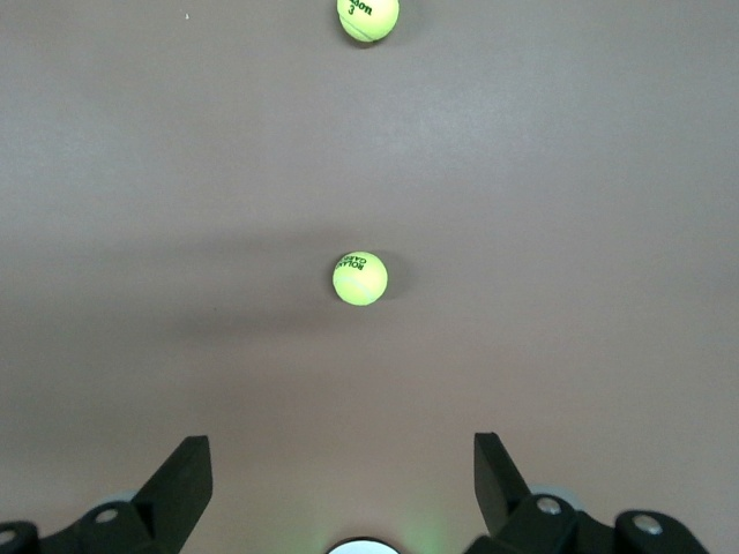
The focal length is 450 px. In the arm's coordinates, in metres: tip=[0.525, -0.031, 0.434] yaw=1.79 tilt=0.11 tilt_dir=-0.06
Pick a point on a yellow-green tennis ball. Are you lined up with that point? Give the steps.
Yellow-green tennis ball: at (360, 274)
Spot straight below the gripper: (369, 254)
Error right in the picture ≈ -0.011 m
Error up in the picture ≈ -0.020 m
Picture right, in the arm's axes = (cos(yaw), sin(yaw)) = (cos(1.79), sin(1.79)) = (-0.217, 0.976)
Picture up, in the arm's axes = (-sin(yaw), cos(yaw)) = (-0.976, -0.217)
Move = error right × picture right + error up × picture up = -0.011 × (-0.217, 0.976) + (-0.020) × (-0.976, -0.217) = (0.022, -0.006) m
New position = tip + move = (0.525, -0.031) + (0.022, -0.006) = (0.547, -0.037) m
Distance to move = √(0.022² + (-0.006)²) = 0.023 m
Lined up (within 0.02 m)? 0.023 ≥ 0.02, so no
